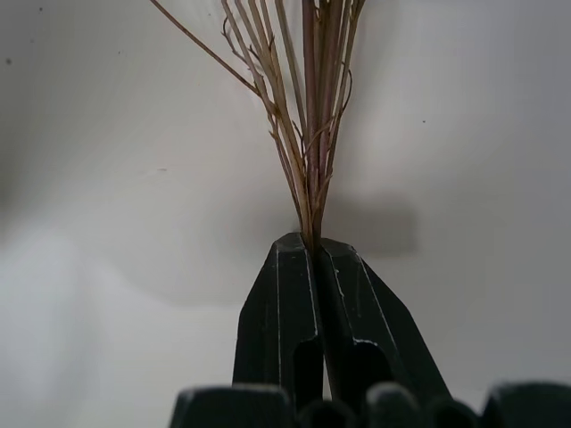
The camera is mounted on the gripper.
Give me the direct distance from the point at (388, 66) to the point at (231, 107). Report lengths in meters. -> I get 0.05 m.
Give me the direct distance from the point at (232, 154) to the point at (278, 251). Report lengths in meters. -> I get 0.04 m.
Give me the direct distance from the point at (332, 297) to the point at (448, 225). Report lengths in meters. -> I get 0.06 m.
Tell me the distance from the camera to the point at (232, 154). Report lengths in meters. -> I'd say 0.11 m.
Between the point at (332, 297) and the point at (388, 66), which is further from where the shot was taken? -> That's the point at (388, 66).
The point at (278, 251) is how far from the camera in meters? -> I'd estimate 0.08 m.
